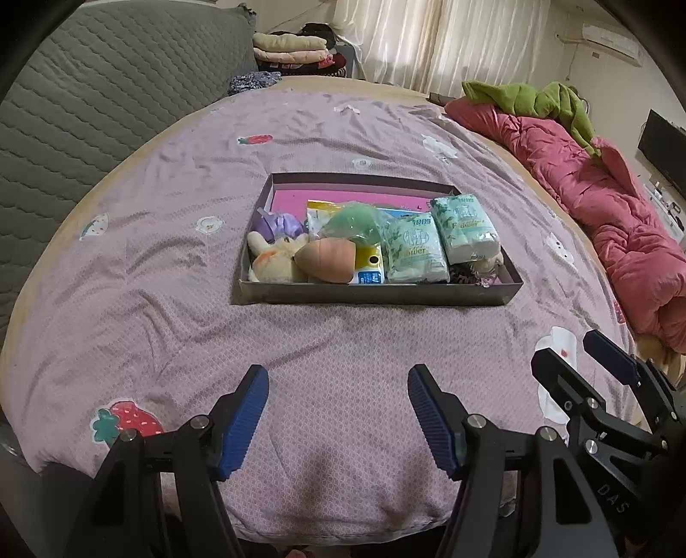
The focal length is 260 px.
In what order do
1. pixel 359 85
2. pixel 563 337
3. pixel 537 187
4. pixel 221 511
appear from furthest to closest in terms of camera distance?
1. pixel 359 85
2. pixel 537 187
3. pixel 563 337
4. pixel 221 511

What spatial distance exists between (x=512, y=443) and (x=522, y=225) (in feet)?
1.551

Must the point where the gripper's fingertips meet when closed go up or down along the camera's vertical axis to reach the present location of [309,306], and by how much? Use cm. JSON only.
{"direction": "up", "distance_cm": 2.9}

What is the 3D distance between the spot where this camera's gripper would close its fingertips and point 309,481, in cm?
10.4

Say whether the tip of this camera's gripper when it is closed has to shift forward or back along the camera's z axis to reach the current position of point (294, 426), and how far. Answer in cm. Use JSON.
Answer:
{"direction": "forward", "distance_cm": 5.2}

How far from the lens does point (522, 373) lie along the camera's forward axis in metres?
0.225

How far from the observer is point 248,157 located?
1.370 ft

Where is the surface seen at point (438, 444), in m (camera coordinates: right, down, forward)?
(0.034, 0.049, 0.076)

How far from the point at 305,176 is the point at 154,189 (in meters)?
0.262

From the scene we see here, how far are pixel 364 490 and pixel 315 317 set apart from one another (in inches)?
5.96

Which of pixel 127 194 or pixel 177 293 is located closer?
pixel 177 293

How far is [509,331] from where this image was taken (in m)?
0.251

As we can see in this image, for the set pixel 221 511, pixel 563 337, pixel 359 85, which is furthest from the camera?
pixel 359 85

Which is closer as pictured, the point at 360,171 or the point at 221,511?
the point at 221,511

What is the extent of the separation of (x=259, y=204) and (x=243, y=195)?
0.074 metres

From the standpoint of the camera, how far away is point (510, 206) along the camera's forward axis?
0.424 m

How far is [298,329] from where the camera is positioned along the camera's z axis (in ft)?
0.746

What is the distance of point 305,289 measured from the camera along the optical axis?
0.224m

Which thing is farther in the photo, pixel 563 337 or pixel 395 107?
pixel 395 107

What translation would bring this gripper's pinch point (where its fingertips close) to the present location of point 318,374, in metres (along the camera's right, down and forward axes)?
(-0.017, 0.026, 0.080)

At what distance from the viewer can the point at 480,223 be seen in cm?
21.6

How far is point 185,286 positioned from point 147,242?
10.2 centimetres

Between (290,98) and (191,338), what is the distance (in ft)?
2.799

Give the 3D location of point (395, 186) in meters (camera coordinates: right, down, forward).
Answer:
(0.088, -0.182, 0.386)

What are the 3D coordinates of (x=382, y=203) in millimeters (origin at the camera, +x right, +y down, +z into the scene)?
(63, -144, 372)

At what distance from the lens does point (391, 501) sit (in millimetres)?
155

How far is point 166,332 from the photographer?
202 millimetres
